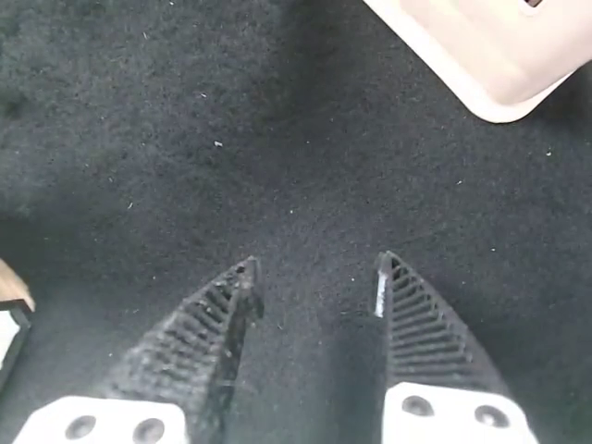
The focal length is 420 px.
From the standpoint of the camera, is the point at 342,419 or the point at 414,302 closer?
the point at 414,302

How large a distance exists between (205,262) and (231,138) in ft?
0.181

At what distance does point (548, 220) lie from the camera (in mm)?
179

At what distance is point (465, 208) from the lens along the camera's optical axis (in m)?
0.180

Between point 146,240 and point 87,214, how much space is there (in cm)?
2.8

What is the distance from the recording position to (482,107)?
184 mm

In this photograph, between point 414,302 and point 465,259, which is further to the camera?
point 465,259

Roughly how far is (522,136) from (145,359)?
175mm

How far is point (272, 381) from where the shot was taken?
0.171m

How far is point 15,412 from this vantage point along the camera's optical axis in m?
0.169

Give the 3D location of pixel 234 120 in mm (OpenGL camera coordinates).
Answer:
(-25, 42, -186)

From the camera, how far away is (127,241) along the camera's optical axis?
0.179 meters

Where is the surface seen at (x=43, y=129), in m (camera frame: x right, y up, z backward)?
(-0.110, 0.038, -0.187)

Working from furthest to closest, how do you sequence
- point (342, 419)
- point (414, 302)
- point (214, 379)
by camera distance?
point (342, 419) → point (414, 302) → point (214, 379)

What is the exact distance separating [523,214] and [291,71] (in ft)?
0.386

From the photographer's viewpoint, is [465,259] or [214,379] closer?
[214,379]

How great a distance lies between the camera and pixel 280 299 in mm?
175

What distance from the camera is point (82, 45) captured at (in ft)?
0.630

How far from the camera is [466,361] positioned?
0.089m

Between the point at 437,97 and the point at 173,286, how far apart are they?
0.141m

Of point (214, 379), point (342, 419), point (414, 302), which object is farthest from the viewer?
point (342, 419)

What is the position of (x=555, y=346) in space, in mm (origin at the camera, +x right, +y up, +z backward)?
(108, -53, -172)

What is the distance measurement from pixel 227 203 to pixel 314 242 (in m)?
0.041
